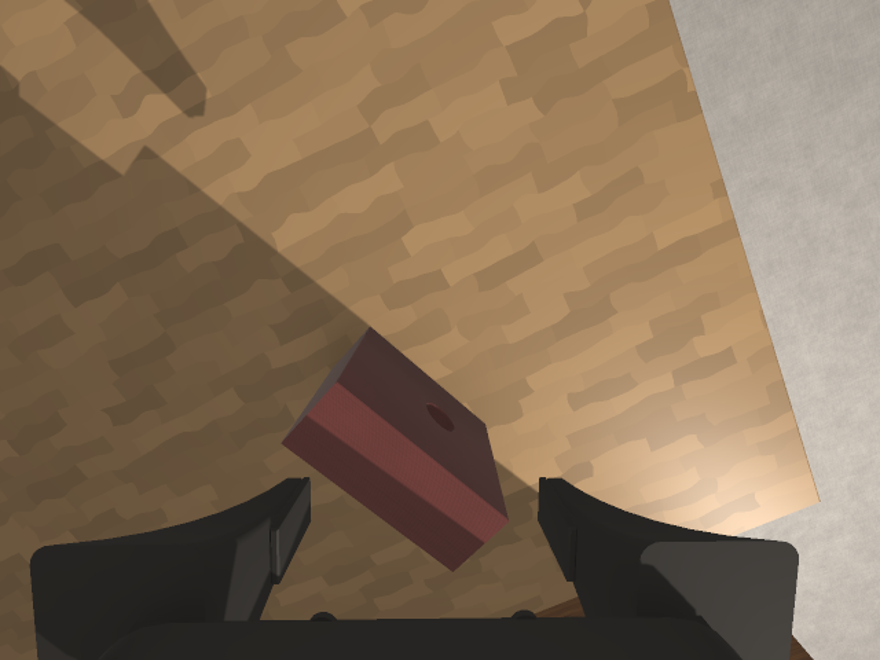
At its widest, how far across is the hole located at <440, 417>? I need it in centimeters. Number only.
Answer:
2.0
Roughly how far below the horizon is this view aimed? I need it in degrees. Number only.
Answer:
75
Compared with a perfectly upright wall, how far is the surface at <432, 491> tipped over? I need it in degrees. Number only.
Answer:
90
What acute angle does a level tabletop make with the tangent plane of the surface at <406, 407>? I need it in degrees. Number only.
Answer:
90
